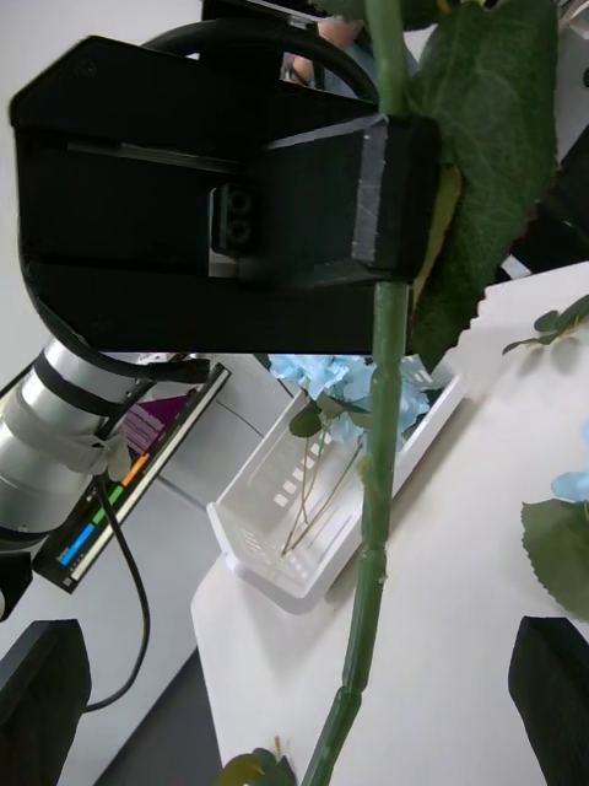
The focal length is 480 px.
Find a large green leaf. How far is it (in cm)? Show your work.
Position in the image: (557, 542)
Edge pixels: (555, 500), (555, 598)
Span in the image = 598 − 500 = 98 px
True span ≈ 6.9 cm
Distance from the camera = focal length × true span / span in the image = 480 × 6.9 / 98 = 33.8 cm
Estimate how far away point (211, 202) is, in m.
0.112
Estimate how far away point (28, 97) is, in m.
0.097
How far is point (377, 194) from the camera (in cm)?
6.3
